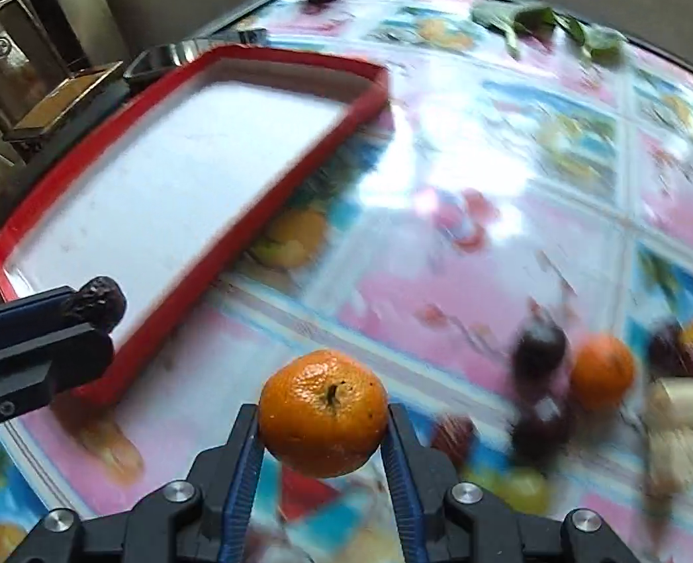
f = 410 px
(1) Can you tell how far pixel 524,64 is from the camera?
(A) 33 cm
(B) 17 cm
Solution: A
(2) Give the depth of pixel 187,385 relative to the camera.
(A) 4 cm
(B) 39 cm
(C) 19 cm
(D) 9 cm
Solution: C
(3) Which is closer to where the photo was taken from, pixel 567,160 or pixel 488,340?
(A) pixel 488,340
(B) pixel 567,160
Solution: A
(4) What is the distance between the camera and pixel 81,488?
(A) 2 cm
(B) 8 cm
(C) 16 cm
(D) 4 cm
Solution: C
(5) Order pixel 620,413 and pixel 81,241 by distance to the camera: which is closest?
(A) pixel 81,241
(B) pixel 620,413
Solution: B
